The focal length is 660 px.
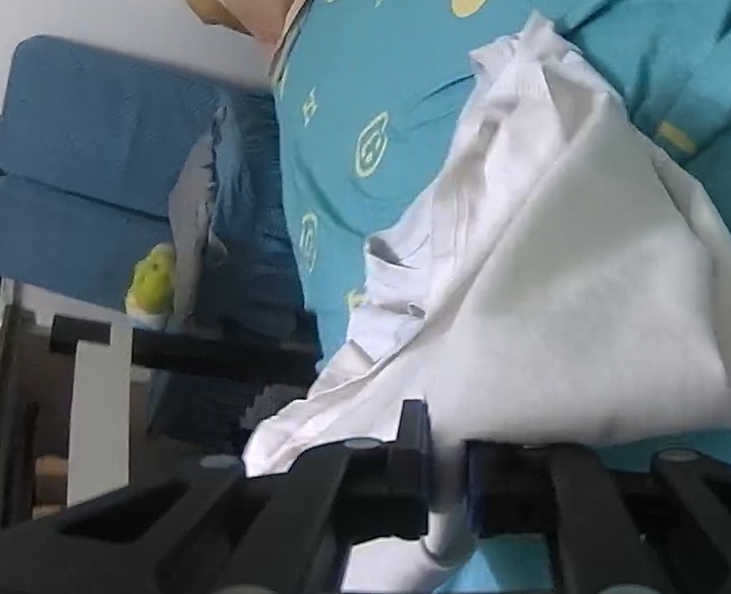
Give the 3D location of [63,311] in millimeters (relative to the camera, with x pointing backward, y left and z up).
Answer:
(-1932, 960, -56)

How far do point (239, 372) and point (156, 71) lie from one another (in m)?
0.785

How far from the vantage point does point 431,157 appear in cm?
55.9

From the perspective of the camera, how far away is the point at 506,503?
0.094m

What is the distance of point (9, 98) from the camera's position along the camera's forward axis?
140.6 centimetres

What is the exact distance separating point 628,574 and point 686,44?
340 mm

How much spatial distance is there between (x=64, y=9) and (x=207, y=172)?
0.554 m

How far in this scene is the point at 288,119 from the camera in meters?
0.987

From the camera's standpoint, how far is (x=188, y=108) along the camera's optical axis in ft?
4.946

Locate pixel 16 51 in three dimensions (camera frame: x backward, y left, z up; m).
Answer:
(-1.345, 0.857, 0.567)

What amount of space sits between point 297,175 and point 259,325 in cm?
60.3

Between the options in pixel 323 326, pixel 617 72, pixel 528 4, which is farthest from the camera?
pixel 323 326

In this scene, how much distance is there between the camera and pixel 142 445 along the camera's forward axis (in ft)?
5.501

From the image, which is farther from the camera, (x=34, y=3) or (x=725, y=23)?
(x=34, y=3)

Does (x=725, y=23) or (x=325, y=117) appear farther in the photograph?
(x=325, y=117)

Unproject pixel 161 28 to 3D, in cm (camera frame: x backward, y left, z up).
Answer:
(-139.9, 49.1, 61.5)

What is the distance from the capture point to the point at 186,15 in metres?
1.382

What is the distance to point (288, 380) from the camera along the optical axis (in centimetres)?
120.3

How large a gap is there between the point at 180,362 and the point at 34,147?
0.809 metres

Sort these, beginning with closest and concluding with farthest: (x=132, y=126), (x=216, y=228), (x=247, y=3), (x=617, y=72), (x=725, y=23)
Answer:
(x=725, y=23) → (x=617, y=72) → (x=247, y=3) → (x=216, y=228) → (x=132, y=126)

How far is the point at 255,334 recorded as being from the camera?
4.736ft

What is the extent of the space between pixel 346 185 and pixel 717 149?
483 millimetres

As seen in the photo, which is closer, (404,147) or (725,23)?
(725,23)
